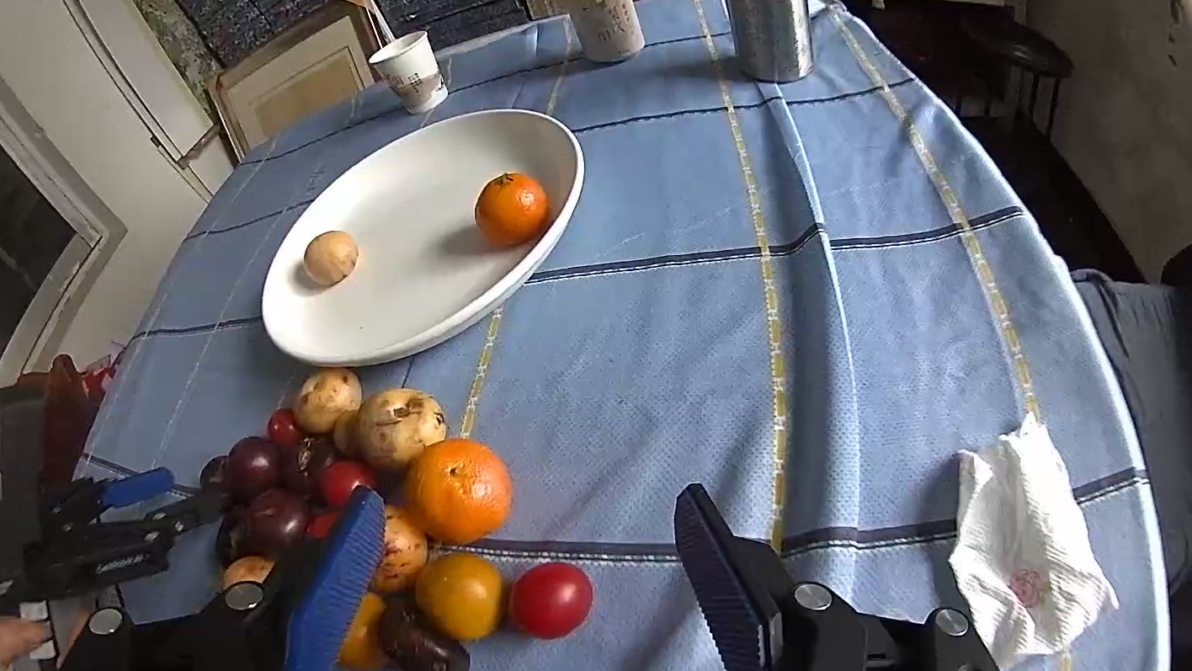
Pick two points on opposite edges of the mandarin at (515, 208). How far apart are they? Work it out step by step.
True span ~ 4.6 cm
Edge pixels: (477, 222), (548, 197)
Span in the image = sqrt((548 - 477)**2 + (222 - 197)**2) = 75 px
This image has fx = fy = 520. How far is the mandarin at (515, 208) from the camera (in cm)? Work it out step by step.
Distance from the camera = focal length * true span / span in the image = 520 * 4.6 / 75 = 31.9 cm
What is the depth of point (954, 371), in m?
0.186
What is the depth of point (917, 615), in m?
0.142
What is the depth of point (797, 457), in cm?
19.8
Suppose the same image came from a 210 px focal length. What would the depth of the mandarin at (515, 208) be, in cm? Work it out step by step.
Distance from the camera = focal length * true span / span in the image = 210 * 4.6 / 75 = 12.9 cm
